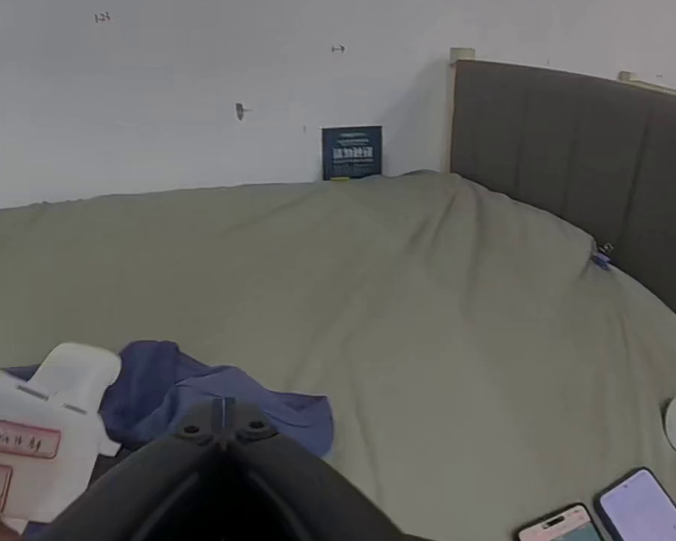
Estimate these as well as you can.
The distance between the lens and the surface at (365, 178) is 1.226 m.
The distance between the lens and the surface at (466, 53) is 1.079 m.
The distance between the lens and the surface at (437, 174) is 1.105 m.
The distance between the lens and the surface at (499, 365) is 0.478 m.
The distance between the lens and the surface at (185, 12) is 0.888 m.
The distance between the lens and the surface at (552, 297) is 0.577 m.
